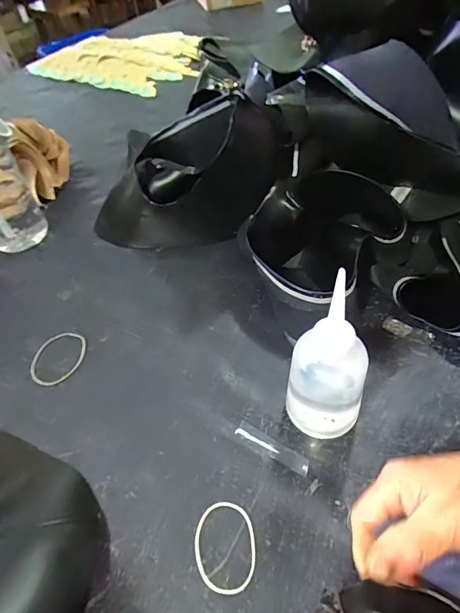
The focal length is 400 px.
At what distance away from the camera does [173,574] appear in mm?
295

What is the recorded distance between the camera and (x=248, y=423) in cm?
36.2

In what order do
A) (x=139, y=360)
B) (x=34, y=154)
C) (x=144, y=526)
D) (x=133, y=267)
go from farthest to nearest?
(x=34, y=154) → (x=133, y=267) → (x=139, y=360) → (x=144, y=526)

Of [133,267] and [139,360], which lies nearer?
[139,360]

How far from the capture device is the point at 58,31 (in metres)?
1.906

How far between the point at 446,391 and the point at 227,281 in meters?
0.256

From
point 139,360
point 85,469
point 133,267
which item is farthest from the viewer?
point 133,267

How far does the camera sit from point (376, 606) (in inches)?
8.65

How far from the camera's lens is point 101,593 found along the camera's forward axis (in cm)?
29.3

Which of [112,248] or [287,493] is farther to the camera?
[112,248]

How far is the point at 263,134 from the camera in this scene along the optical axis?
0.407 meters

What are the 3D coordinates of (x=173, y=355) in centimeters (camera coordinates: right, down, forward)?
(-5.8, 5.1, 41.5)

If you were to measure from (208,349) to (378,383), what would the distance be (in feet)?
0.568

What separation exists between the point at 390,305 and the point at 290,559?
26.5 centimetres

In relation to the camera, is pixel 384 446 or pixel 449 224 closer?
pixel 384 446

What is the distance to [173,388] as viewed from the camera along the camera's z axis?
0.390 meters

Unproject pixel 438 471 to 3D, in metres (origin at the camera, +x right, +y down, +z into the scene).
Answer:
(0.130, 0.103, 0.242)

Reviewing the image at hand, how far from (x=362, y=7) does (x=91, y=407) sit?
1.559 feet

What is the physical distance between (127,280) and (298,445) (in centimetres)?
27.4

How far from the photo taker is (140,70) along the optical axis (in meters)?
0.822

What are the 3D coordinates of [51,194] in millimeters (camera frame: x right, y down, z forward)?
(-260, -164, 588)

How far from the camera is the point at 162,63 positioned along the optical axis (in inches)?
33.41

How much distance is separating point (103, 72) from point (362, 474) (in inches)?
35.95
